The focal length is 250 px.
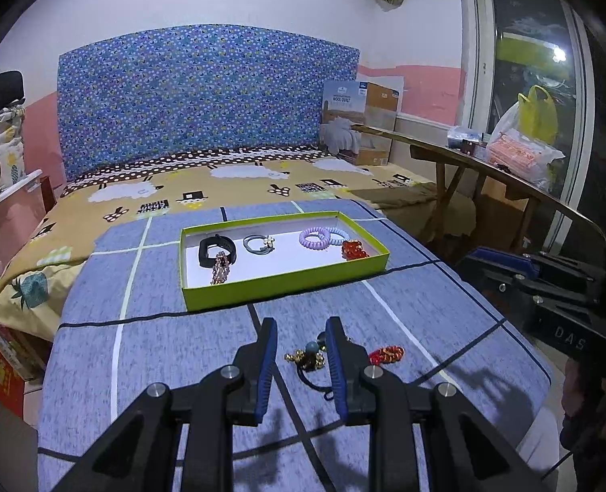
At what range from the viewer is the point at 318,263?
0.354 meters

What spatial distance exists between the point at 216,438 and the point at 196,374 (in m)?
0.169

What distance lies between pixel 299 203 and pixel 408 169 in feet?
3.827

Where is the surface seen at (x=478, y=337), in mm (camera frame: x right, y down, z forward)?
(226, 113, 242)

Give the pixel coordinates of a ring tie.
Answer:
(258,242)

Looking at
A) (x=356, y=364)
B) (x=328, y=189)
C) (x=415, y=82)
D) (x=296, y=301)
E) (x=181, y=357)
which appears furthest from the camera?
(x=415, y=82)

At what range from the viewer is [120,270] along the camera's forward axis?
0.291 m

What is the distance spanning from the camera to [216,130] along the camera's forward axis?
128.2cm

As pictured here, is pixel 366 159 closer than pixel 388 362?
No

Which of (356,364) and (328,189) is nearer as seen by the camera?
(356,364)

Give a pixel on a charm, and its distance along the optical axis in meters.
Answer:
(308, 356), 0.206 meters

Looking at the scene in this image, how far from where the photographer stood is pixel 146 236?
378 millimetres

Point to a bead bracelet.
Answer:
(354, 250)

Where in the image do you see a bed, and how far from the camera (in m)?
(239, 186), 0.866 m

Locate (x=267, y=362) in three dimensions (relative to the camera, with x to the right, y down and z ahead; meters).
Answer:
(-0.014, 0.045, 0.088)

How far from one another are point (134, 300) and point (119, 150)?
1.293 metres

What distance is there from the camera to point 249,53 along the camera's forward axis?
1.108 m

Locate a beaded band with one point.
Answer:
(386, 354)

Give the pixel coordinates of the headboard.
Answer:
(191, 101)

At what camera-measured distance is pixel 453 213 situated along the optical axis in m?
0.988

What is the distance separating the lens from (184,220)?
43.9cm

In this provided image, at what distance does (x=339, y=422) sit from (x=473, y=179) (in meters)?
1.381

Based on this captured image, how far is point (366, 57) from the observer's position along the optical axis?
141.2 cm
